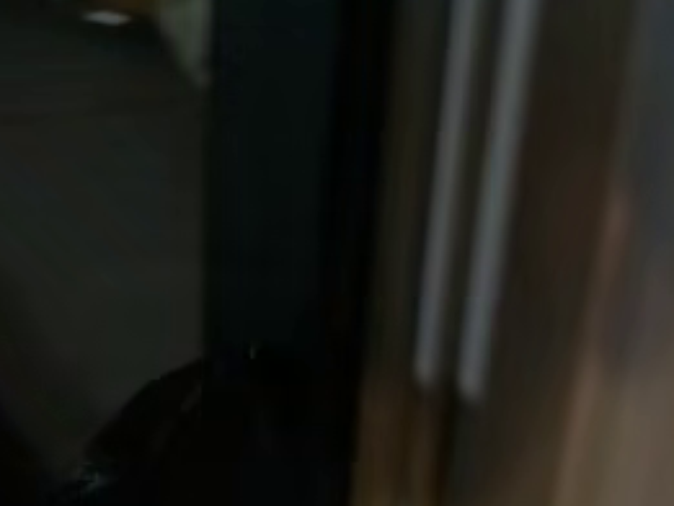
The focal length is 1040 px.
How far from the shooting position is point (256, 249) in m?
0.116

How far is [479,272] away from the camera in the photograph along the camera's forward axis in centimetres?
11.1

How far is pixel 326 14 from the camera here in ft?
0.333

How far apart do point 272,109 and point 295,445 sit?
36mm

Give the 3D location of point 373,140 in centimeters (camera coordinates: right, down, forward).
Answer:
(0.4, -1.2, 10.7)

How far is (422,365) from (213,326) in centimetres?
2.4

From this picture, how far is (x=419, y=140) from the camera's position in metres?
0.107

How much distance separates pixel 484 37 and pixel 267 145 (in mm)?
26

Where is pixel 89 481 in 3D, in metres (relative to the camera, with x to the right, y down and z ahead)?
(-0.019, 0.018, 0.082)

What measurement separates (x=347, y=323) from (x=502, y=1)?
39 millimetres

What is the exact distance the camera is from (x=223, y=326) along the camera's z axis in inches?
4.74

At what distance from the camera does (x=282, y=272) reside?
114 millimetres

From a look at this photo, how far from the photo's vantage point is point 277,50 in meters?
0.107

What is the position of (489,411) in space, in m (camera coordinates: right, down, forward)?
(0.018, 0.019, 0.121)

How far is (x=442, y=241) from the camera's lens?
11.1 centimetres

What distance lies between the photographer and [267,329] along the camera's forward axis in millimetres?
118
